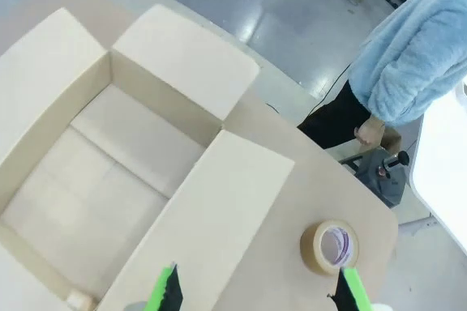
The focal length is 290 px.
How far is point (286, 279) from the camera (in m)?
0.528
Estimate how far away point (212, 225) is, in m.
0.402
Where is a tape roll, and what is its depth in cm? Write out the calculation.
Position in the image: (336, 249)
Opposite edges: (327, 220), (331, 274)
Apparent size = sqrt((331 - 327)**2 + (274 - 220)**2) = 54 px
Real size ~ 10.2 cm
Distance = focal length * real size / apparent size = 290 * 10.2 / 54 = 54.8 cm
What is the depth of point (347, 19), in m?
2.395
